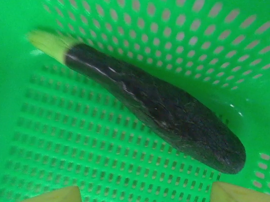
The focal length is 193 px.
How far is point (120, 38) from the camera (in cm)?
11.3
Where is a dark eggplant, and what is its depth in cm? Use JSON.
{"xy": [155, 107], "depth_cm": 12.2}
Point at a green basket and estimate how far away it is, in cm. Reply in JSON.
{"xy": [81, 161], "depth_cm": 15.1}
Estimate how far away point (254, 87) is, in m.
0.12
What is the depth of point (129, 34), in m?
0.11
